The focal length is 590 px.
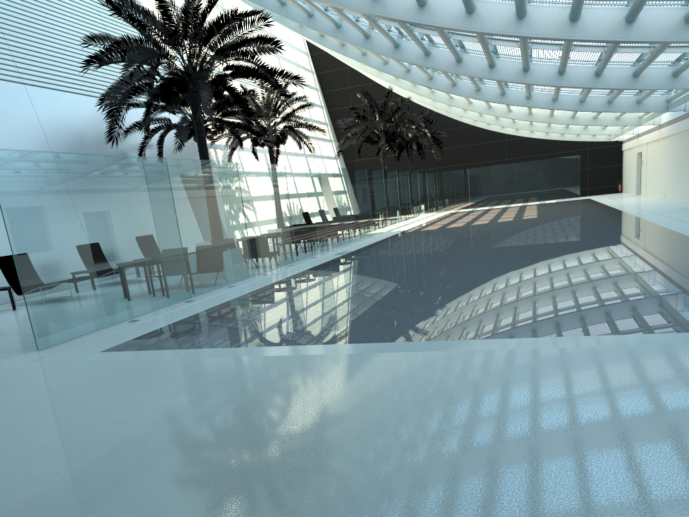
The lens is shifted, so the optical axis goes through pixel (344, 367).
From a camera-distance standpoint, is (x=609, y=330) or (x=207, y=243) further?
(x=207, y=243)

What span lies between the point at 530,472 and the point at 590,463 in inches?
13.4

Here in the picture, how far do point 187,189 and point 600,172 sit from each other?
3486cm

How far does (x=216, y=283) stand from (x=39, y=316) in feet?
15.8

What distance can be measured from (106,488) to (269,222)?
12364 millimetres

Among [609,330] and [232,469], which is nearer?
[232,469]

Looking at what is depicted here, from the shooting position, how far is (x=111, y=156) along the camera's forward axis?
9.52 metres

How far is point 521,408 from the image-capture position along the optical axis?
409 centimetres

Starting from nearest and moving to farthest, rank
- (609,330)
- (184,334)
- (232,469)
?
1. (232,469)
2. (609,330)
3. (184,334)

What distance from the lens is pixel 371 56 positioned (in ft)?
76.3

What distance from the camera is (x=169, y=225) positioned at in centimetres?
1099

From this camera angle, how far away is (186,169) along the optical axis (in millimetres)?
11572

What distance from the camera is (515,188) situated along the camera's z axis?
39224 millimetres

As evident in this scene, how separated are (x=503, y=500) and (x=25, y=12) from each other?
68.7ft

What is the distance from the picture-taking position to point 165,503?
3.31 m

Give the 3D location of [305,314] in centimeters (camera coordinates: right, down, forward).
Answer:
(-58, -81, 882)

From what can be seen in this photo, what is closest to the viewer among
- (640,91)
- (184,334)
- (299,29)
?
(184,334)

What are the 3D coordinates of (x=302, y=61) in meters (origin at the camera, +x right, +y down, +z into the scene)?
(-2.85, -20.77, 39.82)

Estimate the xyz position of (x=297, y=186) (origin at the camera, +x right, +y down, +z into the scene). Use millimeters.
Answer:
(-1351, -5223, 16943)

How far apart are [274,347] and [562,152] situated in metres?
38.1

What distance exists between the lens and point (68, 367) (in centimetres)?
689

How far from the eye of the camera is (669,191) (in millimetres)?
24990

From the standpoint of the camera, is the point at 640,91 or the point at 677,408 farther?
the point at 640,91
